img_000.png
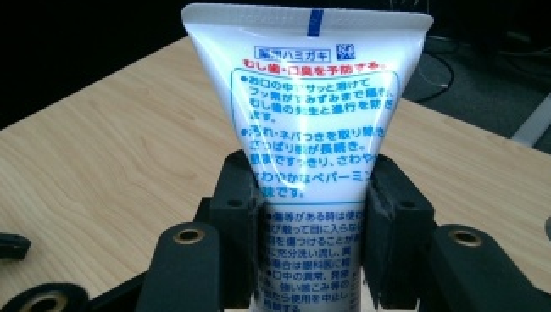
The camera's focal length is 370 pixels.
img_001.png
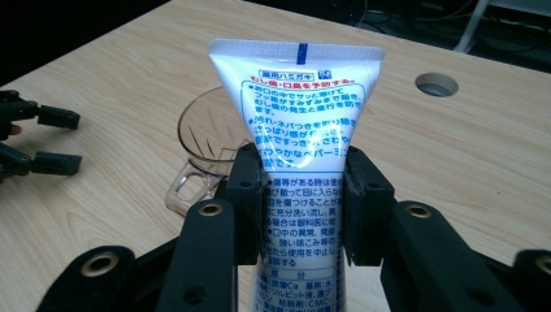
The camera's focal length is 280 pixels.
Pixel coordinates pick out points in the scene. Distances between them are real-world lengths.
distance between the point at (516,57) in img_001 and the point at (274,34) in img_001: 1595 mm
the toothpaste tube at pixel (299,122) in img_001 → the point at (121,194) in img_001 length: 261 mm
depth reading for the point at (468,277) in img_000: 60 mm
